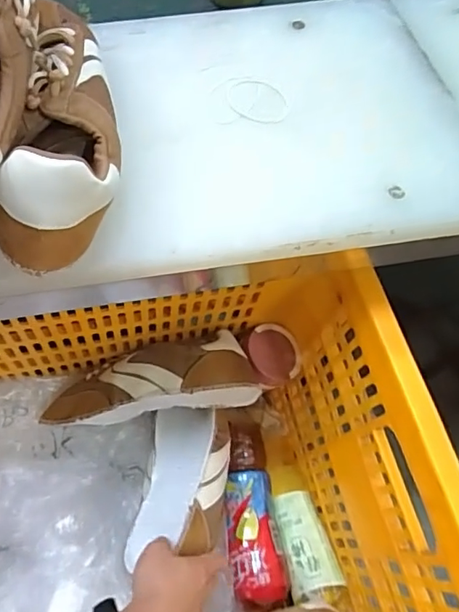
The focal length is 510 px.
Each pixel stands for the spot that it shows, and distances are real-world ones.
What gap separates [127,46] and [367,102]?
0.669 ft

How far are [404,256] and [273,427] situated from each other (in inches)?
15.18

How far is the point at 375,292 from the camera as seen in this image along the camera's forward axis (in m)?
0.468

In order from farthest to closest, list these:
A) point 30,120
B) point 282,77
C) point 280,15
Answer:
point 280,15, point 282,77, point 30,120

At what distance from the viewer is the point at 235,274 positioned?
379mm

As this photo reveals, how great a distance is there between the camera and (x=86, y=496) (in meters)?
0.579

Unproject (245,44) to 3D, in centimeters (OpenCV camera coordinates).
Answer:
(1.4, -23.0, 42.8)

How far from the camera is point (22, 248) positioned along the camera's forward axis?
286 mm

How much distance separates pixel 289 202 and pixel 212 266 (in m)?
0.071

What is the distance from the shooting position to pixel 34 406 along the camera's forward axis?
604mm

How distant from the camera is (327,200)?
36.3 cm

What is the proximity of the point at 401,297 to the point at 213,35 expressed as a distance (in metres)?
0.983

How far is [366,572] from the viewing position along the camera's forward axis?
0.575 metres

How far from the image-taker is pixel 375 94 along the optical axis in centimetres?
40.7

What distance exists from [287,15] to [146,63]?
14.4 cm

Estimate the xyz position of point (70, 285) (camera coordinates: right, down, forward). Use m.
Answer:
(-0.108, -0.014, 0.332)

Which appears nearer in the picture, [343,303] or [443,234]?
[443,234]

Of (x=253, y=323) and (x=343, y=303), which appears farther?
(x=253, y=323)

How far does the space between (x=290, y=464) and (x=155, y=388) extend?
267 millimetres

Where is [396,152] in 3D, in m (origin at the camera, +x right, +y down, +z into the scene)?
(0.121, -0.116, 0.390)

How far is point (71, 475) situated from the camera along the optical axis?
569 mm

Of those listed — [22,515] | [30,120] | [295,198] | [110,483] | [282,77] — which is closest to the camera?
[30,120]
